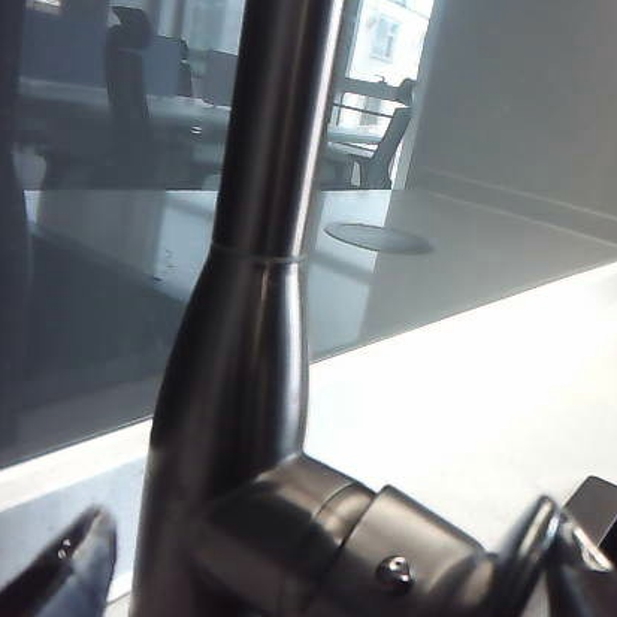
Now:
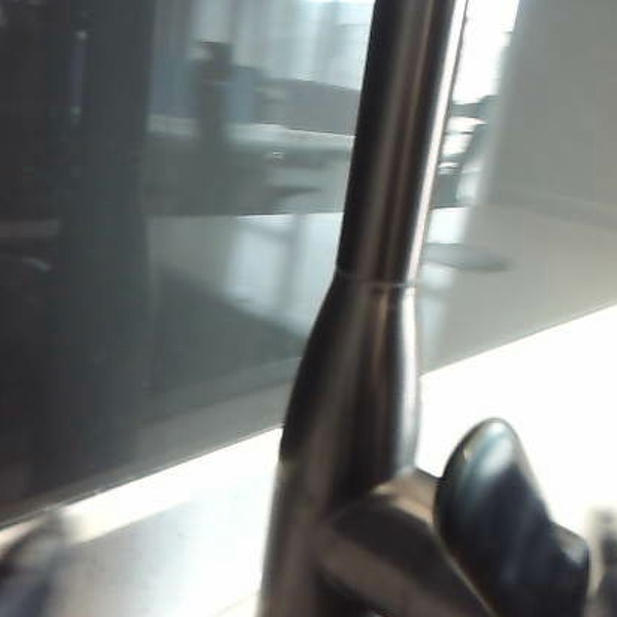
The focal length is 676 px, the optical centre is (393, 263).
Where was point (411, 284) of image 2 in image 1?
[295, 260]
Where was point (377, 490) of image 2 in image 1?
[257, 479]
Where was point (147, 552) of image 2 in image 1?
[6, 549]
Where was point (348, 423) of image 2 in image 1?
[224, 409]
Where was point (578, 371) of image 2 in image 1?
[490, 352]
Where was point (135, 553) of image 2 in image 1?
out of view
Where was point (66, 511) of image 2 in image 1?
out of view
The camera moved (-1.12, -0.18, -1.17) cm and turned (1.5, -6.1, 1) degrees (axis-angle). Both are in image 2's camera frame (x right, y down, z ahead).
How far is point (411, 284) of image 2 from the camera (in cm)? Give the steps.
Same point in image 1: (295, 260)
Lens distortion: small
Corrected for the turn = (295, 260) rotated by (-1.5, 6.1, -1) degrees = (368, 279)
Shift in x = 368 - 411 = -43 px
Pixels from centre = 368 - 393 = -25 px
Depth = (focal length * move right - pixels from centre * move ahead) / shift = (676 * (-1.12) - (-25) * (-1.17)) / (-43) = (-757.12 - 29.25) / (-43) = -786.37 / (-43) = 18.3 cm
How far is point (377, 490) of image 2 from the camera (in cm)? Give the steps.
Same point in image 1: (257, 479)
Lens distortion: small
Corrected for the turn = (257, 479) rotated by (-1.5, 6.1, -1) degrees = (334, 497)
Shift in x = 334 - 377 = -43 px
Pixels from centre = 334 - 393 = -59 px
Depth = (focal length * move right - pixels from centre * move ahead) / shift = (676 * (-1.12) - (-59) * (-1.17)) / (-43) = (-757.12 - 69.03) / (-43) = -826.15 / (-43) = 19.2 cm
